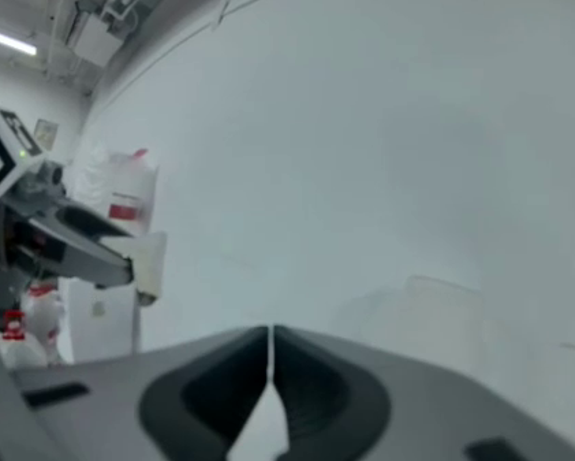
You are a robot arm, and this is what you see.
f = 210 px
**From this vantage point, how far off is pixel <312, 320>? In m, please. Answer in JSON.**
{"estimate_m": 0.411}

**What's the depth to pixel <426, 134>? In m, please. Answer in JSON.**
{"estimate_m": 0.341}

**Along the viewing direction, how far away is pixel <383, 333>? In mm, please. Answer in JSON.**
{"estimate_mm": 348}

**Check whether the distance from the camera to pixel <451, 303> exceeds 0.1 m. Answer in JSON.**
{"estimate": true}

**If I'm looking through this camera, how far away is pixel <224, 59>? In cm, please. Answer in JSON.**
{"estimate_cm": 63.9}

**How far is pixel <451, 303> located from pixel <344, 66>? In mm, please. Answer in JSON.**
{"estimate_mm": 538}

